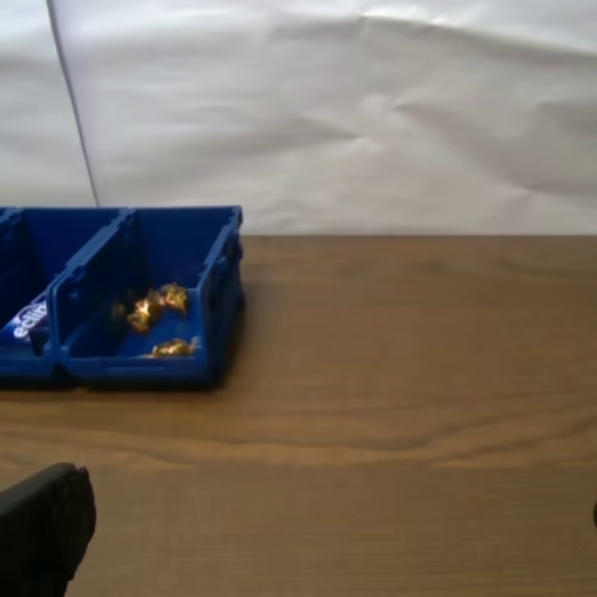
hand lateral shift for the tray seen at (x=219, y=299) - Left: 100 millimetres
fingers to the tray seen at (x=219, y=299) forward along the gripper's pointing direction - 274 millimetres
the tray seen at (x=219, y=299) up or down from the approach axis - Down
